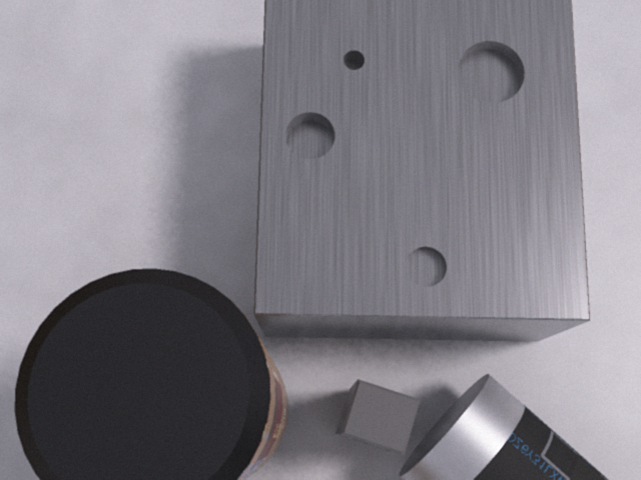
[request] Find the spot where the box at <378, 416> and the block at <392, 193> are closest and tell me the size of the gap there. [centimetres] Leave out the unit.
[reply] 1.8
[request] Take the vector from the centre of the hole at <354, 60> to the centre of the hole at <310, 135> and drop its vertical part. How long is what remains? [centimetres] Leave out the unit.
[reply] 2.9
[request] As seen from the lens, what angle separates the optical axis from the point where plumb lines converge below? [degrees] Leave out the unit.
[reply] 13
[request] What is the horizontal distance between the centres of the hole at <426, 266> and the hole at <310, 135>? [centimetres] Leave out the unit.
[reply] 5.4
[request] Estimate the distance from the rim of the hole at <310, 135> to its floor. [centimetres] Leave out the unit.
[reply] 0.7
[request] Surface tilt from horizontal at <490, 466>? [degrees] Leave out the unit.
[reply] 6
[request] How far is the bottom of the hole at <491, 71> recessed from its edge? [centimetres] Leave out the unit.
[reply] 0.6
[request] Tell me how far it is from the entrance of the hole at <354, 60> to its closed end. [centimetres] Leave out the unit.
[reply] 0.7
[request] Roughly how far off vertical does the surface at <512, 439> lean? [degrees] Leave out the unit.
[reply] 68
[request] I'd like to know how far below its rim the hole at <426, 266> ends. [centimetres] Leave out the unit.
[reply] 0.4
